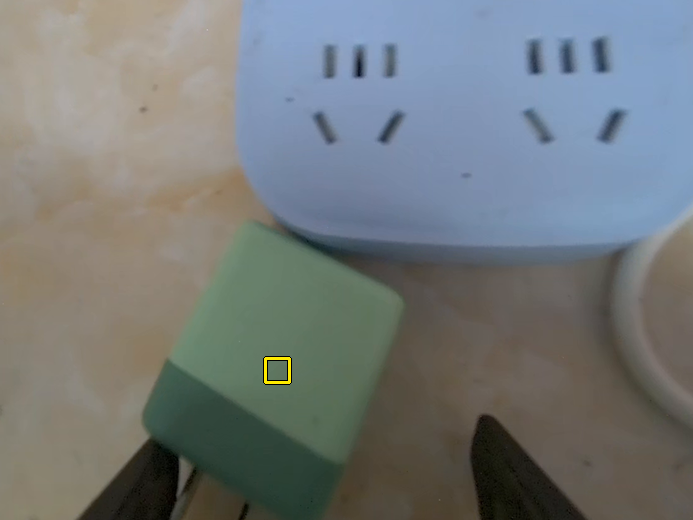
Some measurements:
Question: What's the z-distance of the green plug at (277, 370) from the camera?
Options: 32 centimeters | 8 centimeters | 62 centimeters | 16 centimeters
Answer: 8 centimeters

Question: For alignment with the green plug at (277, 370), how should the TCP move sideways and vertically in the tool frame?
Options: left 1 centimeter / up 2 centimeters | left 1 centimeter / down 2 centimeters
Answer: left 1 centimeter / up 2 centimeters

